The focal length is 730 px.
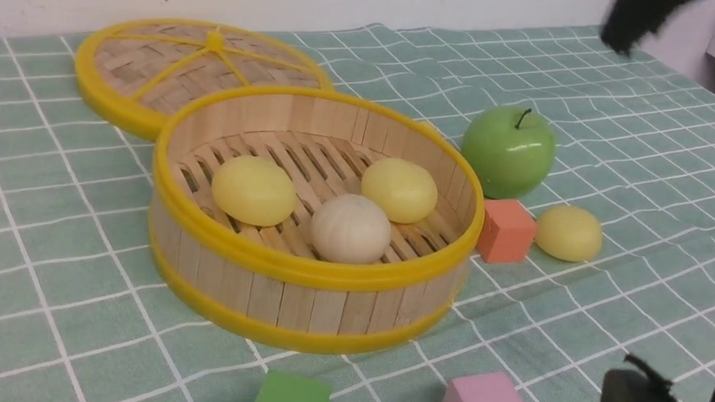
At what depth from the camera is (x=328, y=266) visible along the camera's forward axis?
1.319ft

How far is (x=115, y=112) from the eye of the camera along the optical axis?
58.9cm

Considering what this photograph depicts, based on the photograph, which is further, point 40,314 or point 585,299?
point 585,299

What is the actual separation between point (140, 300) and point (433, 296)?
0.575ft

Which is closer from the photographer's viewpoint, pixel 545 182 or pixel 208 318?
pixel 208 318

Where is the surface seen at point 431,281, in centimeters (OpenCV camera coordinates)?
(4.5, 4.9, 43.6)

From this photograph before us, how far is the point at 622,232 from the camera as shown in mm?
636

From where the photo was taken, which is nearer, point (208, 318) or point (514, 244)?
point (208, 318)

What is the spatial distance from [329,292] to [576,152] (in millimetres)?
440

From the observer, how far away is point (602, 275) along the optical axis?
1.865ft

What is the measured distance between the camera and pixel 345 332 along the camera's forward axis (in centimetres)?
42.9

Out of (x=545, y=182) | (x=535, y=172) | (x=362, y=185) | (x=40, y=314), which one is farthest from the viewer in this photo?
(x=545, y=182)

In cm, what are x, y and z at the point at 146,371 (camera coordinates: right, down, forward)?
(-11.2, 9.2, 39.3)

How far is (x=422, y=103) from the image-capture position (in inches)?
30.26

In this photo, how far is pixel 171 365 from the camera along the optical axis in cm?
40.0

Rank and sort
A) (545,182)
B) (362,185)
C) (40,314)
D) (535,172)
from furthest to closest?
(545,182) > (535,172) > (362,185) > (40,314)

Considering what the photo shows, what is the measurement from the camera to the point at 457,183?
1.736ft

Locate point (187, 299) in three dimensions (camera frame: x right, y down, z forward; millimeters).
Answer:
(-101, 59, 439)

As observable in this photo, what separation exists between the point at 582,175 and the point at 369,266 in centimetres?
37.7

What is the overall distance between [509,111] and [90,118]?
0.342 meters

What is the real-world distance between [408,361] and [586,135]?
0.456 m

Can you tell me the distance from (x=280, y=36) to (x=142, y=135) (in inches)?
11.52

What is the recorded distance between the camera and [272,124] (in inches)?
22.69
